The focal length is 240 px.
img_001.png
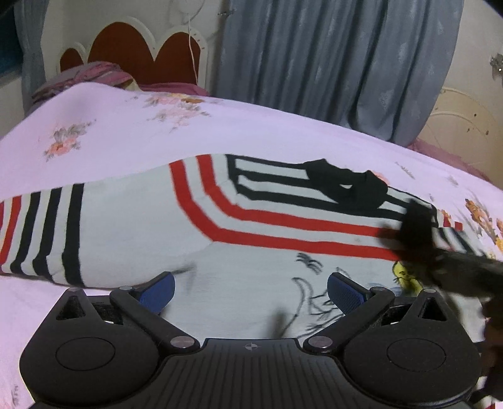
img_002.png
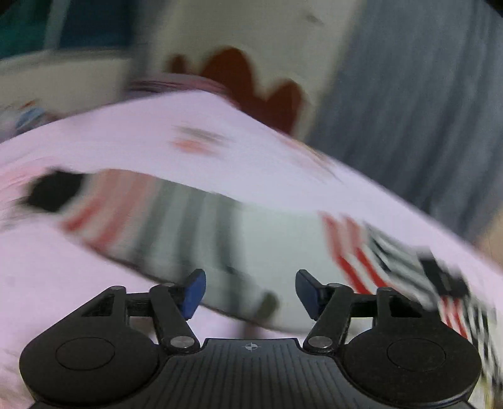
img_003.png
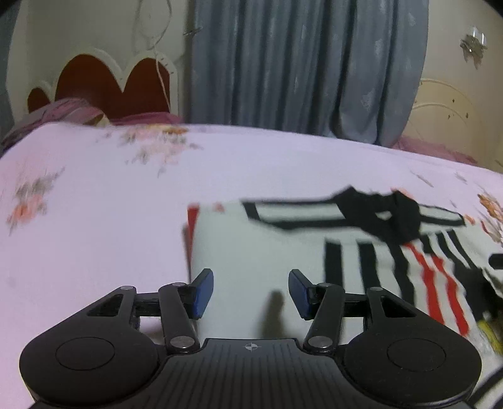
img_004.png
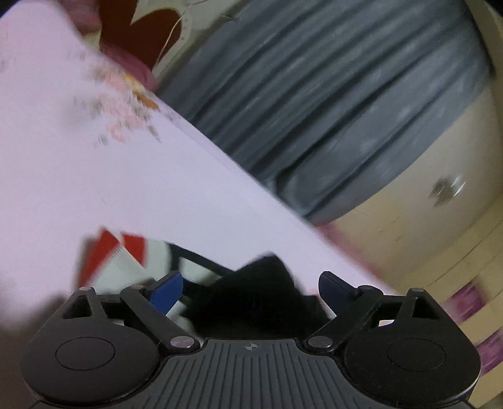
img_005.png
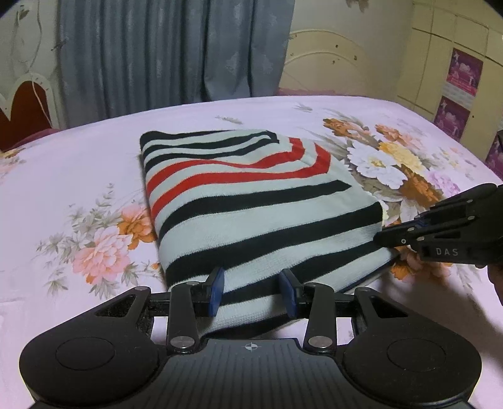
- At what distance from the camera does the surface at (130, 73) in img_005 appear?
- Around 44.2 inches
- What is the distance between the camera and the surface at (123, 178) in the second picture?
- Around 10.4 inches
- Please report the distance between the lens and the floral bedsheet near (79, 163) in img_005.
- Around 12.4 inches
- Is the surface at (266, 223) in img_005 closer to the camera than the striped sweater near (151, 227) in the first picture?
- Yes
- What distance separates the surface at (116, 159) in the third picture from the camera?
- Around 12.7 inches
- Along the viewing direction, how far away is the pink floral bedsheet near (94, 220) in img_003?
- Around 8.8 inches
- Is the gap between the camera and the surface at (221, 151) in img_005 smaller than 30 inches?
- Yes
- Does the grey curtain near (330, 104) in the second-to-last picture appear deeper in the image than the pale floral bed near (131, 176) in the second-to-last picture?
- Yes
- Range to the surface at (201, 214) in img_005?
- Around 7.3 inches
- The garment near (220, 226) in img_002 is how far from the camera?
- Around 10.1 inches
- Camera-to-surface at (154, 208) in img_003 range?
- Around 9.8 inches
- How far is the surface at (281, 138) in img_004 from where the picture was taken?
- Around 57.2 inches
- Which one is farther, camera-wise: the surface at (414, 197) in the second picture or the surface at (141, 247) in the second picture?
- The surface at (414, 197) in the second picture
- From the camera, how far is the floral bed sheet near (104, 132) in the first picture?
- Around 14.5 inches
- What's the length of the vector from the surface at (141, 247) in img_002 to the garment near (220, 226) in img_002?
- Around 3.5 inches
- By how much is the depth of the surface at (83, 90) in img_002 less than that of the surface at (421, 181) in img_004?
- 16.1 inches
